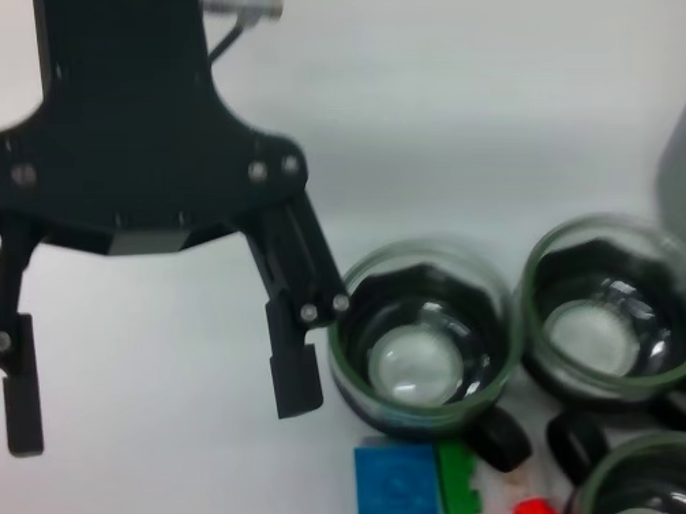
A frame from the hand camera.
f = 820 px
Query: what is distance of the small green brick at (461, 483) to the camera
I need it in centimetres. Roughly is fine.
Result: It's 32 cm away.
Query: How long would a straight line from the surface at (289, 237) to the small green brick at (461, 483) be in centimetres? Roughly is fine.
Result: About 16 cm, straight-line.
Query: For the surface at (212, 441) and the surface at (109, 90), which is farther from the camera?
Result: The surface at (212, 441).
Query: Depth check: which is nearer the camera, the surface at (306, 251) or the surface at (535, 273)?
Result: That's the surface at (306, 251).
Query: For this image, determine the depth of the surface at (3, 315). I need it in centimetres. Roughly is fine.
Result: The surface at (3, 315) sits about 19 cm away.
